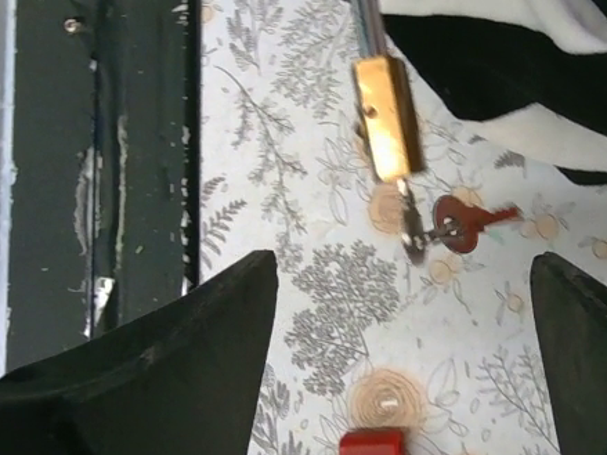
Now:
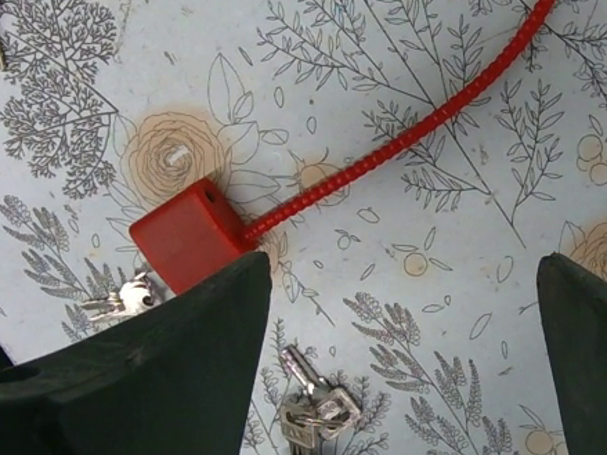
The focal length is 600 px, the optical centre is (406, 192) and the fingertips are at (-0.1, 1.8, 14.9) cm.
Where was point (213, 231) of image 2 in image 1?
out of view
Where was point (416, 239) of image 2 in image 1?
out of view
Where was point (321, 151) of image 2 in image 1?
[483, 454]
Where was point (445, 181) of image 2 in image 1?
out of view
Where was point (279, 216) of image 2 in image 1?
out of view
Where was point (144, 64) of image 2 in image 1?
[401, 337]
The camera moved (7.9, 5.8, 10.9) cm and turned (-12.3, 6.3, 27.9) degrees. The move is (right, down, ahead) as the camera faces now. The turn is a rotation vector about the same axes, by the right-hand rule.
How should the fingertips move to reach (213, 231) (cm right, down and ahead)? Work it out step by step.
Match in image 1: out of view, so can't triangulate
Estimated depth ≈ 21.0 cm
Right of the camera = (x − centre x) × depth ÷ focal length = (213 − 406) × 21.0 ÷ 600 = -6.8 cm
Down from the camera = (y − centre y) × depth ÷ focal length = (231 − 192) × 21.0 ÷ 600 = 1.4 cm
From the fingertips = (right, down, depth) − fingertips = (-6.8, 1.4, 21.0) − (-0.1, 1.8, 14.9) = (-6.7, -0.4, 6.1) cm
Would the fingertips close on that exact spot? no
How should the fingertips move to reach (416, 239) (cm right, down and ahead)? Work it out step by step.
Match in image 1: out of view, so can't triangulate
Estimated depth ≈ 22.5 cm
Right of the camera = (x − centre x) × depth ÷ focal length = (416 − 406) × 22.5 ÷ 600 = 0.4 cm
Down from the camera = (y − centre y) × depth ÷ focal length = (239 − 192) × 22.5 ÷ 600 = 1.8 cm
From the fingertips = (right, down, depth) − fingertips = (0.4, 1.8, 22.5) − (-0.1, 1.8, 14.9) = (0.5, 0.0, 7.6) cm
Would the fingertips close on that exact spot? no
